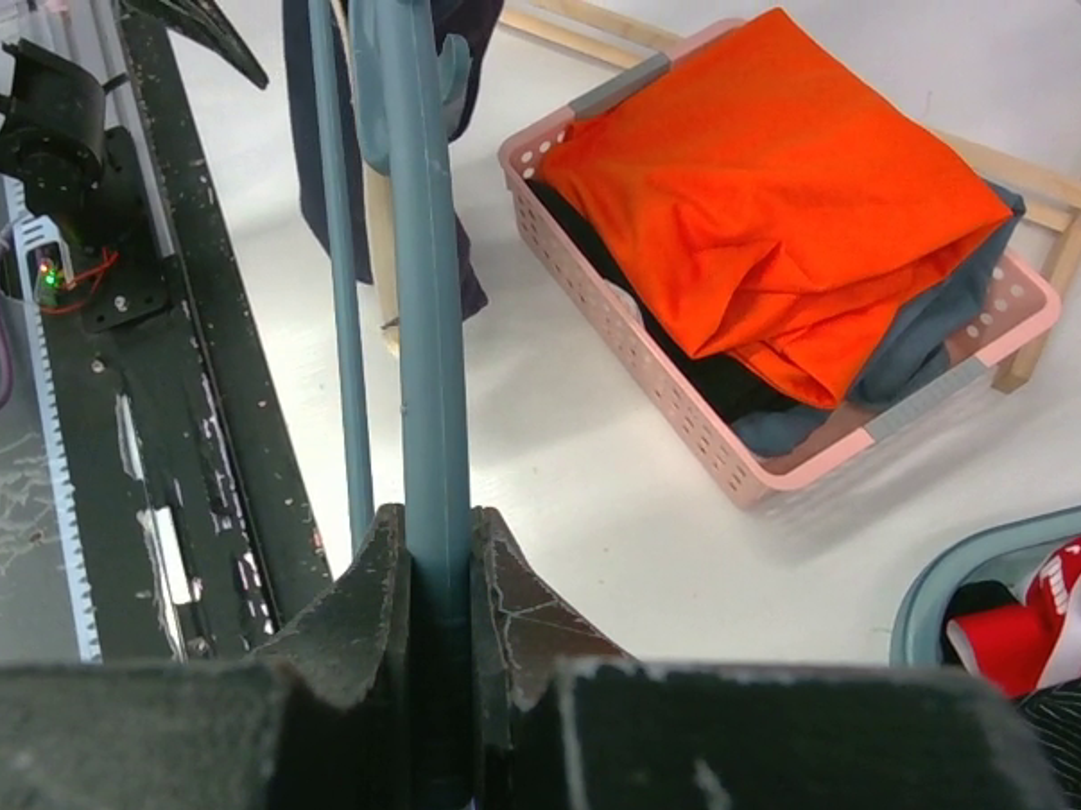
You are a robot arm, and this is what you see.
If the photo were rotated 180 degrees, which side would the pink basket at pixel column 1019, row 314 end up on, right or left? left
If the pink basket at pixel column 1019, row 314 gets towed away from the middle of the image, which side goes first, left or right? right
